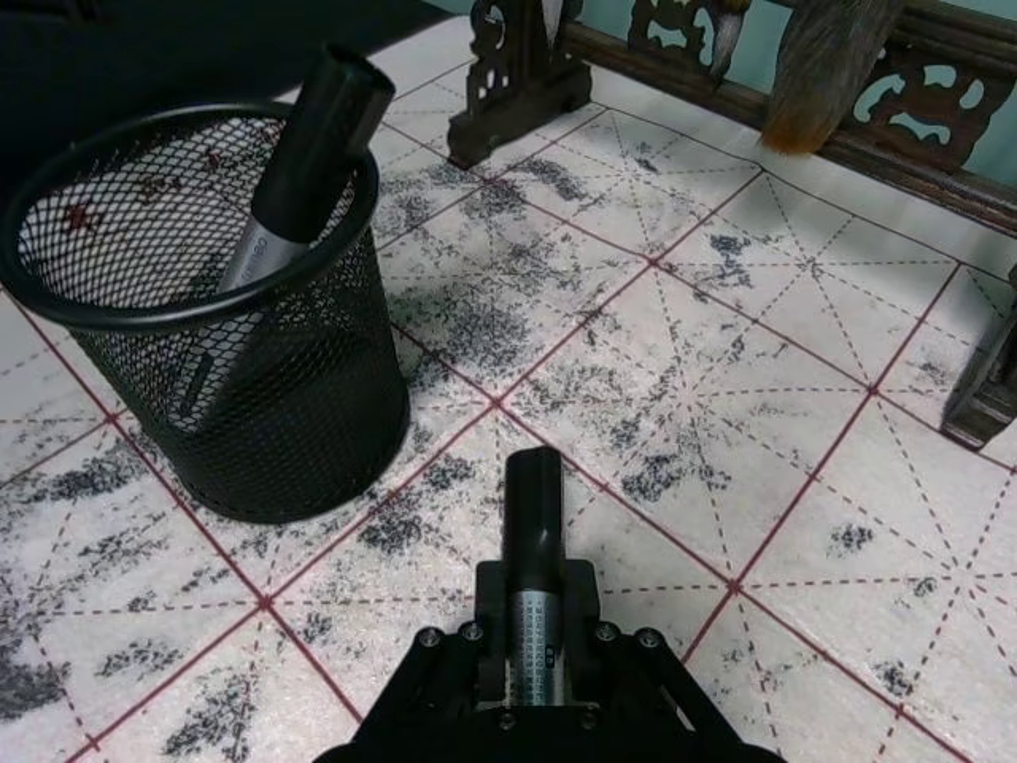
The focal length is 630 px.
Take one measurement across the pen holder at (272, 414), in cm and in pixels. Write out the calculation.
Physical size ≈ 12.7 cm
Opposite edges: (106, 132), (395, 452)
Size in pixels = √((395 - 106)² + (452 - 132)²) = 431 px
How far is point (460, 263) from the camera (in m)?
0.279
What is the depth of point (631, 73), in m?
0.278
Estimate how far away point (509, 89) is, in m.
0.319
